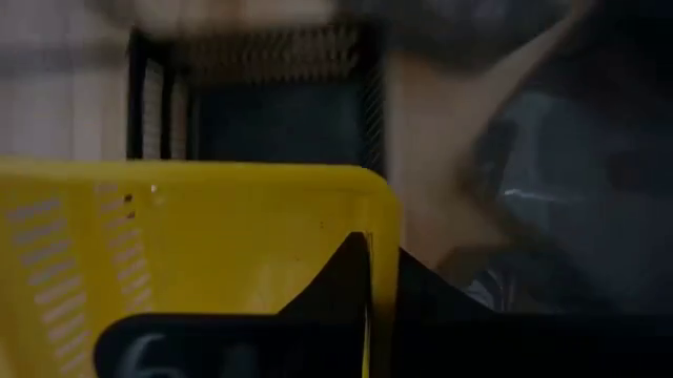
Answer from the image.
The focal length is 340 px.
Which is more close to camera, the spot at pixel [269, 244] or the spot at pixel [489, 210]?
The spot at pixel [269, 244]

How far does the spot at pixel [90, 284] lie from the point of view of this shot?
Around 0.153 m

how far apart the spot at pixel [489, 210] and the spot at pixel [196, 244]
Around 0.187 m

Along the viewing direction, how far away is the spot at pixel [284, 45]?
Around 0.207 m

